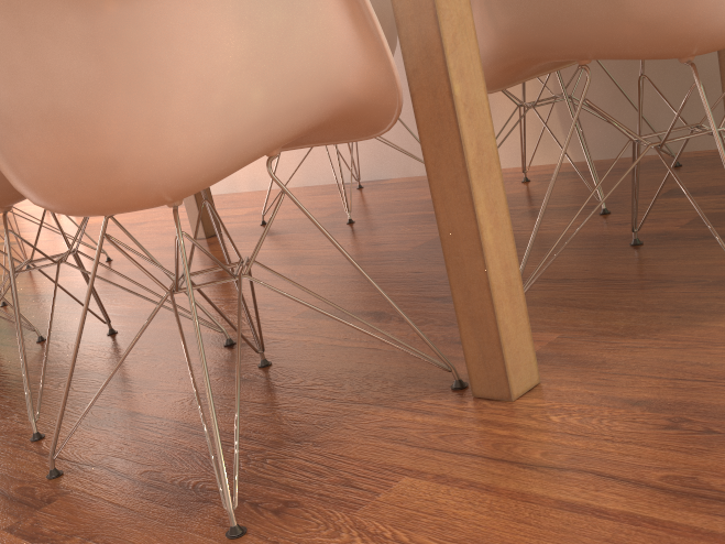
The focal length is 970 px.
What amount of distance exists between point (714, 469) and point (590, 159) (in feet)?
5.01

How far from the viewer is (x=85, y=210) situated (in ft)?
4.28

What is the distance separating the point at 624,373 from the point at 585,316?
0.98 ft

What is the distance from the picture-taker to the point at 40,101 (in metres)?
1.19

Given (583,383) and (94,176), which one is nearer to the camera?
(94,176)

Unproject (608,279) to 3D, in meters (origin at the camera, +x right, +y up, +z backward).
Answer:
(0.48, -0.02, -1.94)

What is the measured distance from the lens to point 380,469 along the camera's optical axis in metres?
1.33

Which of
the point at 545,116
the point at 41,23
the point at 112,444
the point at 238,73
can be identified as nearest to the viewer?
the point at 41,23

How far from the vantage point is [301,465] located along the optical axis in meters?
1.40

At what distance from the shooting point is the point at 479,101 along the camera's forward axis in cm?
139

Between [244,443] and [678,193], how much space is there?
147cm

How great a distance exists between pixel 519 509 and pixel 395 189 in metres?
2.50

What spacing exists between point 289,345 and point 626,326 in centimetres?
68

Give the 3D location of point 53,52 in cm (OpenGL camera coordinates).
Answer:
(-37, 26, -115)

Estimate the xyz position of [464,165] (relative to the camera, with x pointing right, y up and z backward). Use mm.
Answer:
(141, 147, -1374)

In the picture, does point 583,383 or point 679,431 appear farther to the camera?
point 583,383

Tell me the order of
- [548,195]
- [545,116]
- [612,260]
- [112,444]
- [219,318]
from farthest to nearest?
[545,116] > [219,318] > [612,260] > [548,195] > [112,444]

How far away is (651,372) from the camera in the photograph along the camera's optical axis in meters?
1.45

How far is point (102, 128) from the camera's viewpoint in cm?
119

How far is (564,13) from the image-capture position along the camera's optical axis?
1.55 metres

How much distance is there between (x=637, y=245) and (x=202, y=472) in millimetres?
1134

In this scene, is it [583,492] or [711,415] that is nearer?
[583,492]

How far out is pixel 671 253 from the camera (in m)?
2.02
